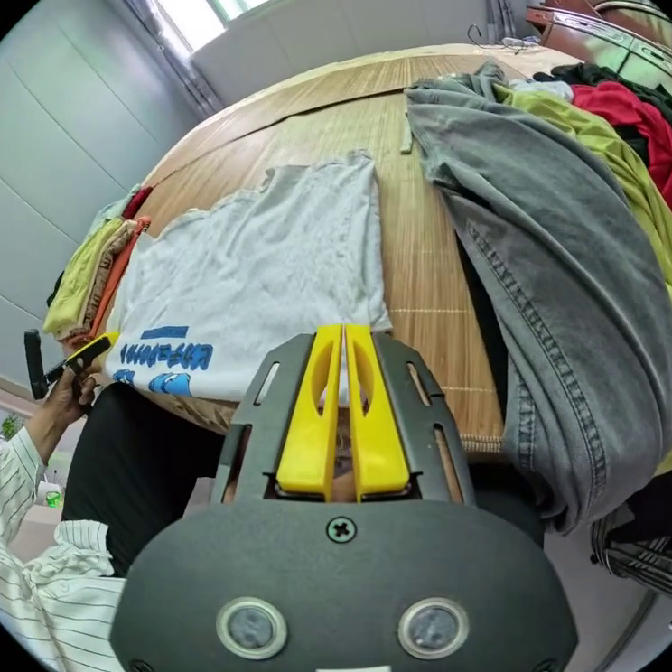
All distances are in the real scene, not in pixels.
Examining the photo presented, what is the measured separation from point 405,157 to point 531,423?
0.379 m

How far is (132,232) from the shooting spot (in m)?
0.558

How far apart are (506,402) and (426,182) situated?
0.278m

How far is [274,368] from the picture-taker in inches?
3.72

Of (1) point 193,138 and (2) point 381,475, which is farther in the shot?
(1) point 193,138

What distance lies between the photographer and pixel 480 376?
0.567ft

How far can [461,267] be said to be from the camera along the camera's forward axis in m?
0.216

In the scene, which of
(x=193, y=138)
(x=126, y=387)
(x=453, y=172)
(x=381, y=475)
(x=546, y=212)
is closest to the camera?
(x=381, y=475)

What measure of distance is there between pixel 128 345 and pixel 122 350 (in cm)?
2.2

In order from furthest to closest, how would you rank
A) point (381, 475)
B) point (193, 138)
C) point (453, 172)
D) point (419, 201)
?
1. point (193, 138)
2. point (419, 201)
3. point (453, 172)
4. point (381, 475)

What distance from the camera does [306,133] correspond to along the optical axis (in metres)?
0.474

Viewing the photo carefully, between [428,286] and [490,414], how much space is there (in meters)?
0.123

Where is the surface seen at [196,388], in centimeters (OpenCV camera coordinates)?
(-16.1, 6.0, 26.2)

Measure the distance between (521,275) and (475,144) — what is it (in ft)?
0.495

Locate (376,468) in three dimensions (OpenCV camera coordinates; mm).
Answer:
(10, 35, 61)

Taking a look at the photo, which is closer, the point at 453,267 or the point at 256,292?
the point at 453,267

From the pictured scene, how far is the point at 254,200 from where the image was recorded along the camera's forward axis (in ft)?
1.225

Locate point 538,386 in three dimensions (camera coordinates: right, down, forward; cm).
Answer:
(13.8, 3.4, 13.6)

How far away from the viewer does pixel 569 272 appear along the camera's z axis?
12.0 centimetres

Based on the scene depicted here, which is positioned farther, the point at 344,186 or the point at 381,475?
the point at 344,186

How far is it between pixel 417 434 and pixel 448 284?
0.181 metres

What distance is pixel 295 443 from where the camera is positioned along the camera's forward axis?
0.068 m

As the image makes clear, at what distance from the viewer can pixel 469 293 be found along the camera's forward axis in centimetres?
20.3
